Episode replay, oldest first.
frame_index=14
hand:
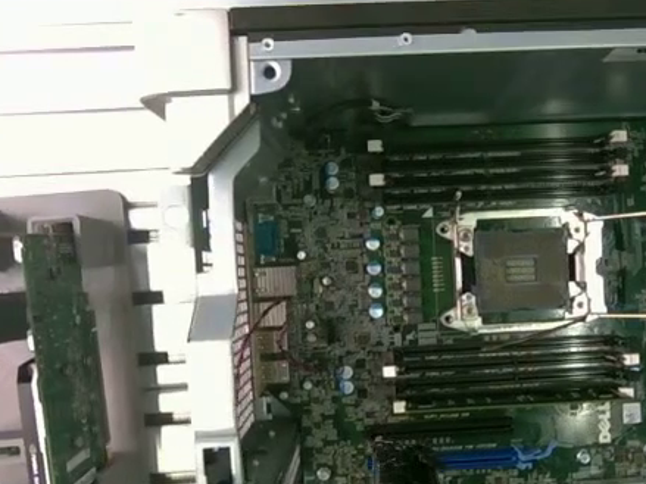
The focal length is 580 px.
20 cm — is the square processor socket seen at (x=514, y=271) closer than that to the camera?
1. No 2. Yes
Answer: 1. No
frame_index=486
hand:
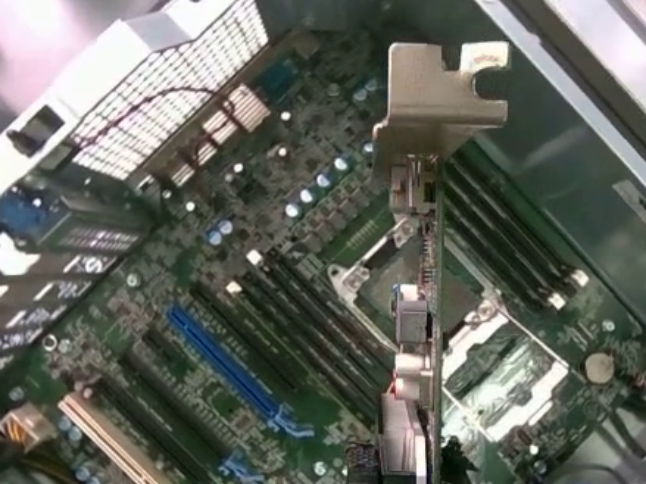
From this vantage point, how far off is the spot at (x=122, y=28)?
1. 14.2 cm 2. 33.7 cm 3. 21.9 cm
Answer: 3. 21.9 cm
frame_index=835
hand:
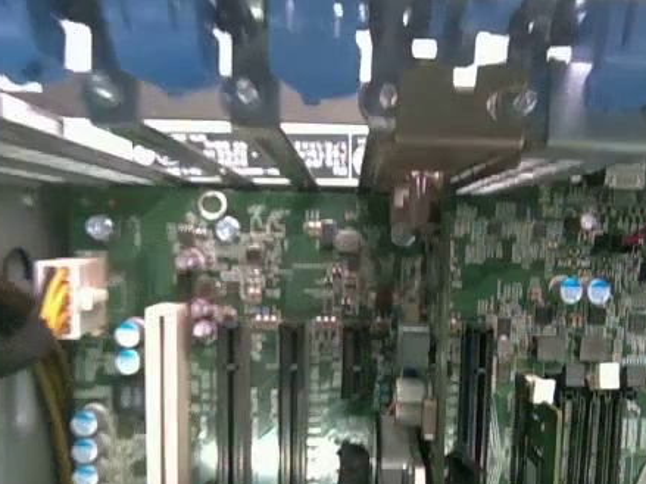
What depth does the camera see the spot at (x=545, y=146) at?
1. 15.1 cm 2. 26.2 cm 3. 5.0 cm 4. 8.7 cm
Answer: 4. 8.7 cm
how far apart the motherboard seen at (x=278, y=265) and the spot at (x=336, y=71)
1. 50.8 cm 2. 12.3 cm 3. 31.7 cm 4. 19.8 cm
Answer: 2. 12.3 cm
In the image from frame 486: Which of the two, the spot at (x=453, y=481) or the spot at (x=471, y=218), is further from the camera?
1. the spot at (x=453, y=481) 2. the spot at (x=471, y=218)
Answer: 2. the spot at (x=471, y=218)
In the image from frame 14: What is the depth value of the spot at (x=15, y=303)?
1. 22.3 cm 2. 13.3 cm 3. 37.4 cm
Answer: 3. 37.4 cm
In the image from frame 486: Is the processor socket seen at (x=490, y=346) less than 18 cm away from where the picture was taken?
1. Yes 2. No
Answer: 2. No
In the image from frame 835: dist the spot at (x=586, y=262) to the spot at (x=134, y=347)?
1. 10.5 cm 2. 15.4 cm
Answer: 2. 15.4 cm
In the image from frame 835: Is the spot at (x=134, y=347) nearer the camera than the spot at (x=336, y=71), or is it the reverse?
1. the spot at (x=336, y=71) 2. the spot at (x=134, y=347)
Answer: 1. the spot at (x=336, y=71)
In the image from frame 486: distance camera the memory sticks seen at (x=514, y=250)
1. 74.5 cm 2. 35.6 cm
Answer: 2. 35.6 cm
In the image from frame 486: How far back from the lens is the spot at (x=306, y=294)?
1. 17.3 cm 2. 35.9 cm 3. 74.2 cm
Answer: 2. 35.9 cm
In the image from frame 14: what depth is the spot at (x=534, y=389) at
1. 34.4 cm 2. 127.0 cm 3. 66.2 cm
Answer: 1. 34.4 cm
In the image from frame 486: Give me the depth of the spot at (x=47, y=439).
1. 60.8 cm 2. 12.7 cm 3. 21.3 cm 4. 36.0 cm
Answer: 4. 36.0 cm
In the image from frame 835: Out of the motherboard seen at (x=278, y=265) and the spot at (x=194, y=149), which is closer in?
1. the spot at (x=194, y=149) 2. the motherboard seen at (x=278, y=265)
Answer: 1. the spot at (x=194, y=149)
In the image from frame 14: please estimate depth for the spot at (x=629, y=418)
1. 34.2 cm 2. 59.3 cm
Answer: 1. 34.2 cm
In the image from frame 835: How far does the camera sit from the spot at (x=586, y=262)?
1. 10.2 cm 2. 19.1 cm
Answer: 2. 19.1 cm
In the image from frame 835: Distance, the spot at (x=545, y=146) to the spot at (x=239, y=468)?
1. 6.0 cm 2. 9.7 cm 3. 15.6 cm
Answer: 3. 15.6 cm
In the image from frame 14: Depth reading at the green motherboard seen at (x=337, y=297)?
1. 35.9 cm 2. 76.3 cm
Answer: 1. 35.9 cm
